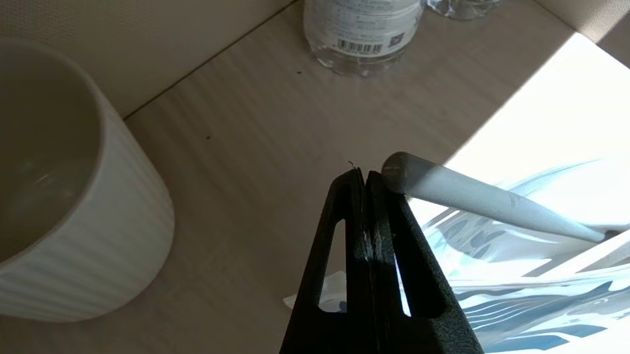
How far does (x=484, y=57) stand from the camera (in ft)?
0.926

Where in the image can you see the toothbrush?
[482, 200]

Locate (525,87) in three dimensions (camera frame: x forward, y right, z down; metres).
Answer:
(0.274, 0.137, -0.058)

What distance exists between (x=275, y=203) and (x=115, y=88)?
0.343 ft

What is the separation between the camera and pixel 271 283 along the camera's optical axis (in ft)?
0.689

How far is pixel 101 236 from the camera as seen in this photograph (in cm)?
14.7

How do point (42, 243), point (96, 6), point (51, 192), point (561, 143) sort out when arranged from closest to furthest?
point (42, 243)
point (96, 6)
point (51, 192)
point (561, 143)

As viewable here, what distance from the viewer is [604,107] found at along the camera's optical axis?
0.896ft

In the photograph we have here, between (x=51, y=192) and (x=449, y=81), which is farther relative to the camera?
(x=449, y=81)

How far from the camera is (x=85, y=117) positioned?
180 mm

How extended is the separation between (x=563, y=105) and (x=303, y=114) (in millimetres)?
168

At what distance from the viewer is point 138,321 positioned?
201mm

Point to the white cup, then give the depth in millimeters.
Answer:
(12,180), 209 millimeters

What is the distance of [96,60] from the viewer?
20.9cm

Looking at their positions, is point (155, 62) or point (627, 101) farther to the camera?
point (627, 101)

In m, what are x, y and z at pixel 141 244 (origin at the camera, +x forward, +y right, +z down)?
(0.179, -0.073, 0.029)

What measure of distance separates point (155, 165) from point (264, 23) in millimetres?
121

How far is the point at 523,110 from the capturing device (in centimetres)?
26.6

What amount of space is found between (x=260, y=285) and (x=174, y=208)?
0.063 metres
